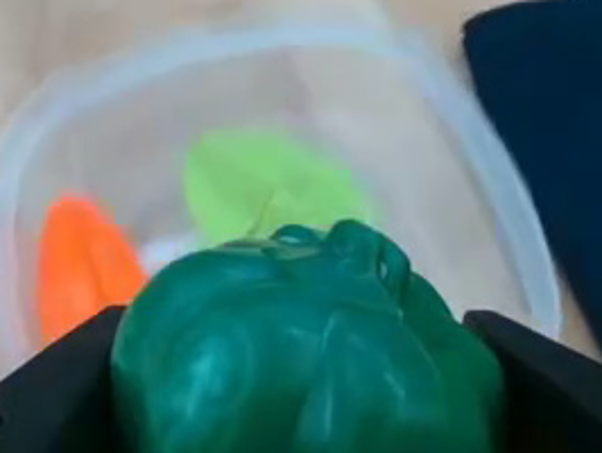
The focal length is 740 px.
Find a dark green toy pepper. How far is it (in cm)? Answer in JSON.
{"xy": [311, 386], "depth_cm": 7.0}
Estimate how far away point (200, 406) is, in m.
0.070
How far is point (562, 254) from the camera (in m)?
0.258
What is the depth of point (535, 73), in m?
0.289
